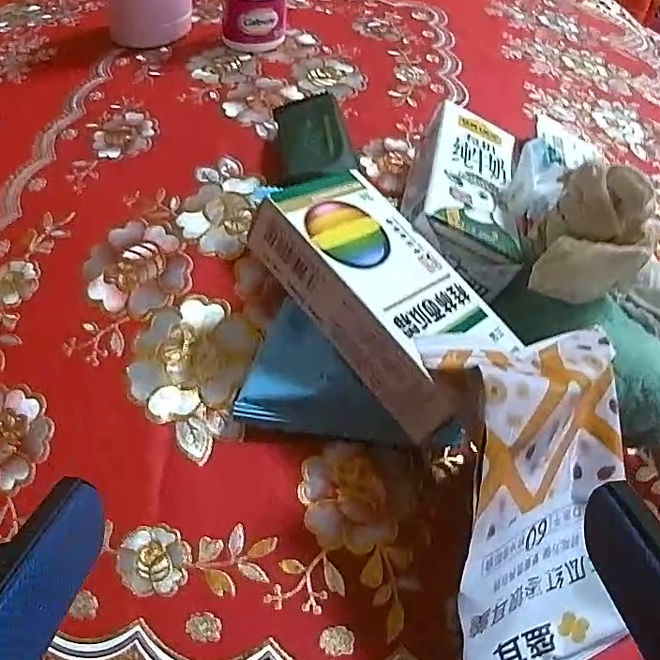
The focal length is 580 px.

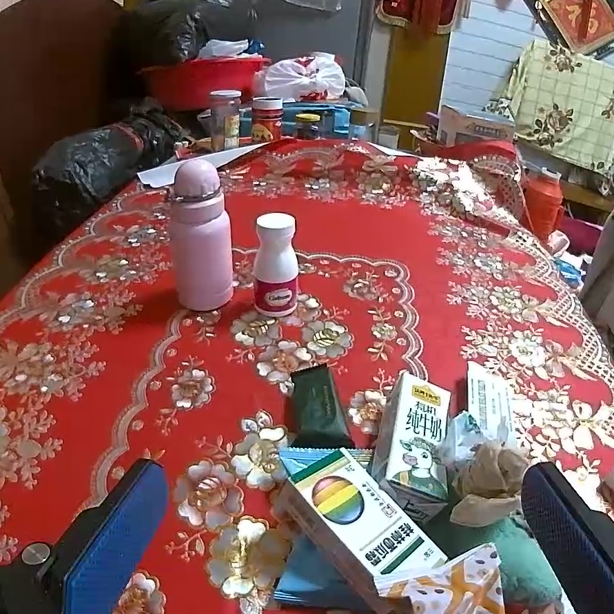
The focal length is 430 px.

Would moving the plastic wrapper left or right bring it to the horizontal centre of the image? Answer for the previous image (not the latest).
left
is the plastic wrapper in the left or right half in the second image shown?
left
